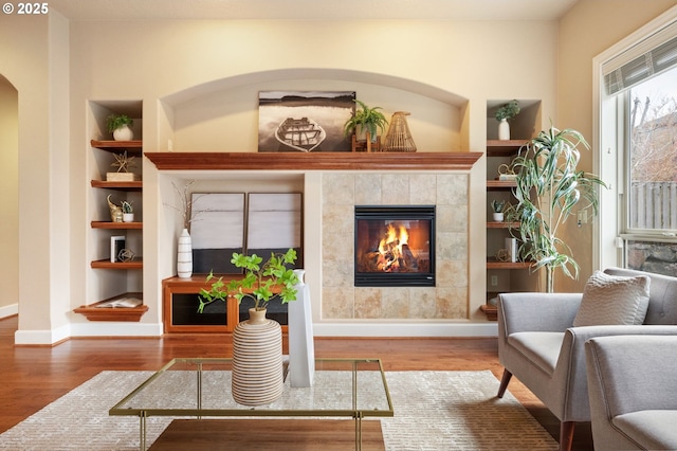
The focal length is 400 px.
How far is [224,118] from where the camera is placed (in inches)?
167

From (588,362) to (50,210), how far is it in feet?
13.9

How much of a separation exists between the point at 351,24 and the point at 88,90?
2.65m

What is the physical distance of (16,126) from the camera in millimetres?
4805

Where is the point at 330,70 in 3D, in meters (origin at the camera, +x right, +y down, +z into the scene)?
(-0.08, -1.54, 3.92)

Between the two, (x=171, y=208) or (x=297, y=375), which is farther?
(x=171, y=208)

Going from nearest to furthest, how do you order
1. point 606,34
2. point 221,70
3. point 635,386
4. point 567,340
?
point 635,386 → point 567,340 → point 606,34 → point 221,70

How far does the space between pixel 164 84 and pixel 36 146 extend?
1275 mm

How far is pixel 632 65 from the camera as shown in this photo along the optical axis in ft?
9.58

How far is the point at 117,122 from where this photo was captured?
392cm

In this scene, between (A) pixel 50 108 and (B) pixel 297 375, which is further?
(A) pixel 50 108

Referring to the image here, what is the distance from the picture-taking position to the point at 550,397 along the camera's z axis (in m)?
1.87

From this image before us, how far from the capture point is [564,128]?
12.2 feet

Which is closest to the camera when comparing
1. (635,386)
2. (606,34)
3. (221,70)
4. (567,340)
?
(635,386)

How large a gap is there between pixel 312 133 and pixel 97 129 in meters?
2.17

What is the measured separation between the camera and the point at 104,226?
3850 mm

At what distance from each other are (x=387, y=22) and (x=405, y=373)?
3214 millimetres

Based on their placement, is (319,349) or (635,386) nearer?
(635,386)

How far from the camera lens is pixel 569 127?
143 inches

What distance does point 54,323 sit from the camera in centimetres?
367

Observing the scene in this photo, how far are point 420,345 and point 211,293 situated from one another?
7.92 feet

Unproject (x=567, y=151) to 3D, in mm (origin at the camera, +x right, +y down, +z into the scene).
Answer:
(1825, -586, 3148)

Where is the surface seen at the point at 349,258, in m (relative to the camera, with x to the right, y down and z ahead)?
(0.11, 0.33, 3.86)
